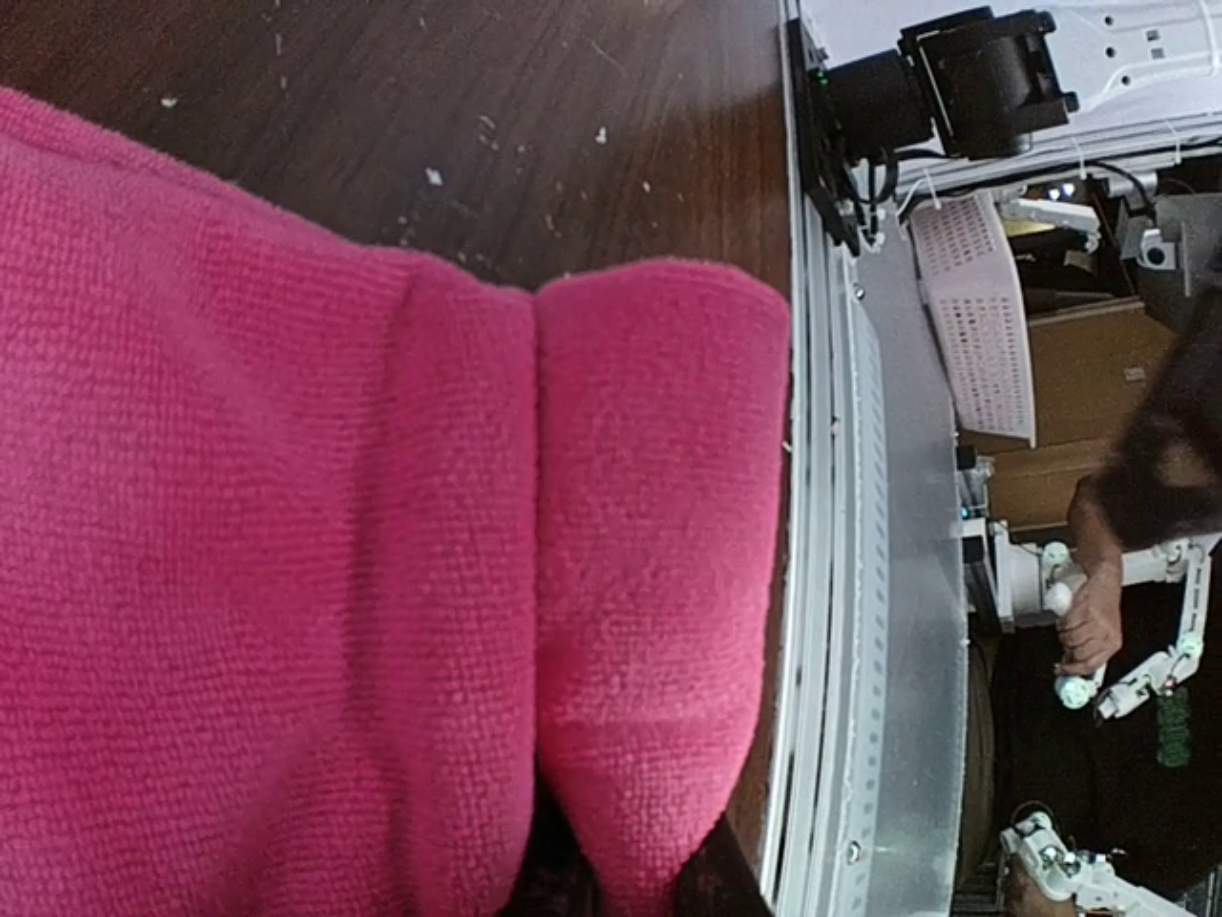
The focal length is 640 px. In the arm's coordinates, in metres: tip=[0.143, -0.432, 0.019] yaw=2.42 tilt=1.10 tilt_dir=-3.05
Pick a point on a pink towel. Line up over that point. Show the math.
Pink towel: pixel (375, 533)
Going straight down, the gripper lands at: (550, 794)
Offset right in the picture ≈ -0.049 m
Offset up in the picture ≈ 0.037 m
Picture right, in the arm's axes = (cos(yaw), sin(yaw)) = (cos(2.42), sin(2.42)) = (-0.751, 0.661)
Picture up, in the arm's axes = (-sin(yaw), cos(yaw)) = (-0.661, -0.751)
Move = offset right × picture right + offset up × picture up = -0.049 × (-0.751, 0.661) + 0.037 × (-0.661, -0.751) = (0.012, -0.060) m
Goal = tip + move = (0.143, -0.432) + (0.012, -0.060) = (0.155, -0.492) m
Length of the move = √(0.012² + (-0.060)²) = 0.061 m
Lined up before moving (within 0.02 m)? 0.061 ≥ 0.02, so no
